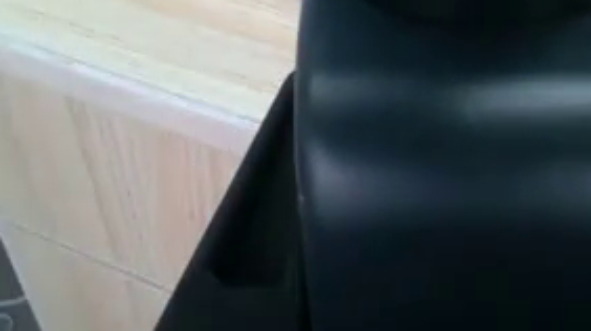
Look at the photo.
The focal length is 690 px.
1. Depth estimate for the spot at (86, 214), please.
around 36.7 centimeters
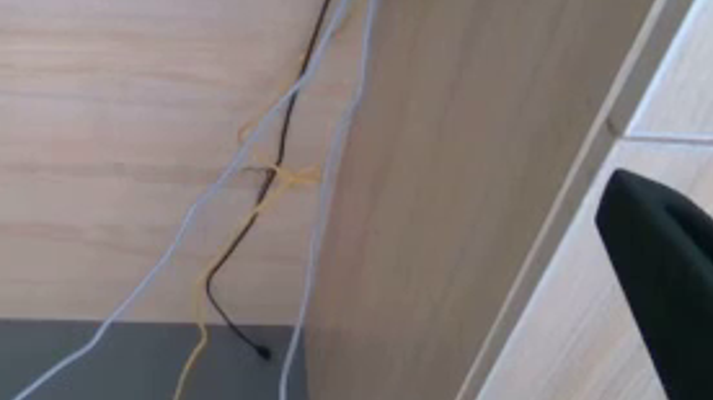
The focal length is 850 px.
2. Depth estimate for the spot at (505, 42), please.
around 60.3 centimeters
